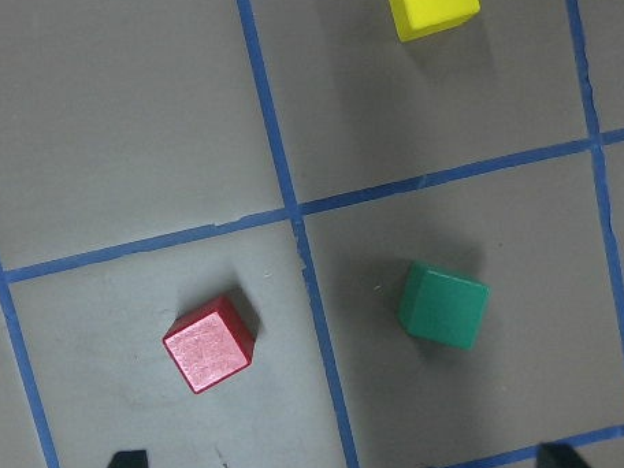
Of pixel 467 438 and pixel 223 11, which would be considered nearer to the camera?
pixel 223 11

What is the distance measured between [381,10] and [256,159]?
14.7 centimetres

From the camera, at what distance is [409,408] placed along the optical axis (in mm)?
521

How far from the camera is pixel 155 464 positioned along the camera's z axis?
0.516 metres

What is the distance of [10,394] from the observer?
50.3 cm

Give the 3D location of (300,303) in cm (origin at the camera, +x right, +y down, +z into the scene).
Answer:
(-0.9, 5.5, 50.7)

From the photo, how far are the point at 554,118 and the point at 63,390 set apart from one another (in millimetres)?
445

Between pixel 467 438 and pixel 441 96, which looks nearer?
pixel 441 96

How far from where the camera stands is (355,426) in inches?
20.49

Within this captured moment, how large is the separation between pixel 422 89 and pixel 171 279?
0.804 feet

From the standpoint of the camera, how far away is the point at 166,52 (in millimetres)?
478

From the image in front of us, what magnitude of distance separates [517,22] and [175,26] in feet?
0.853

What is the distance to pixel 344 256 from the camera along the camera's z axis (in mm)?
504

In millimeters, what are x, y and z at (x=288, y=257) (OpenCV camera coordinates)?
(-19, 19, 502)

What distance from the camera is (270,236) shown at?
49.9 cm

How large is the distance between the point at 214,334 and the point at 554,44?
1.108 feet

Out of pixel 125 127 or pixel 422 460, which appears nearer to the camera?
pixel 125 127

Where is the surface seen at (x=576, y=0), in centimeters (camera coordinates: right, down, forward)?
(20.1, -17.8, 49.0)

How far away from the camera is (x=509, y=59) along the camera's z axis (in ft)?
1.615

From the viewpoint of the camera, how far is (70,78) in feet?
1.565

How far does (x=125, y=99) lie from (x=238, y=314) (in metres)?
0.189
